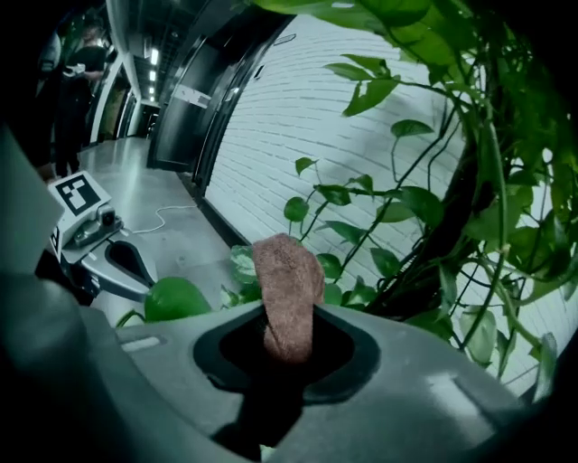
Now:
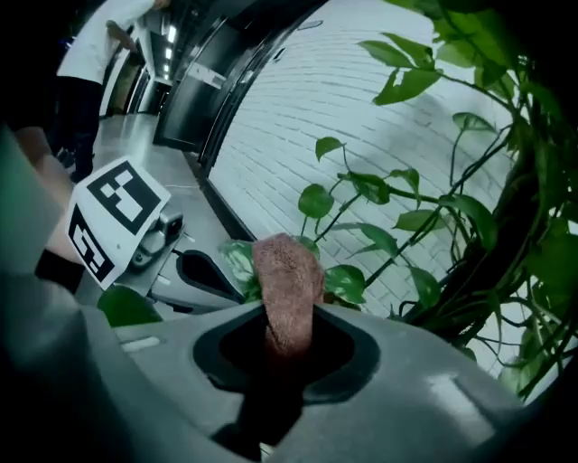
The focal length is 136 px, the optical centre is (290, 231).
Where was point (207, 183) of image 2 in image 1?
[203, 201]
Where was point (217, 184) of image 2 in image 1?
[213, 201]
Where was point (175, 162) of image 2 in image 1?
[170, 183]
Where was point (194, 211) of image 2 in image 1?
[194, 228]
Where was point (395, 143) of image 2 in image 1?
[368, 147]
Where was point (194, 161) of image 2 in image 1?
[188, 181]
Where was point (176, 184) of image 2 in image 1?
[174, 204]
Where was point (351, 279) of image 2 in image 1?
[329, 264]
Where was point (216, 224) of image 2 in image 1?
[216, 239]
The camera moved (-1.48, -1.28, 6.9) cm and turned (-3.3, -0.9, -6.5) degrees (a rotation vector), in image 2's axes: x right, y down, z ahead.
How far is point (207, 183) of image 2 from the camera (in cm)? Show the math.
In image 1: (203, 201)
Lens distortion: too large to triangulate
Estimated depth ≈ 111.7 cm
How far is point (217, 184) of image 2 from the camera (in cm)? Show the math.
In image 1: (213, 201)
Lens distortion: too large to triangulate
Estimated depth ≈ 107.6 cm
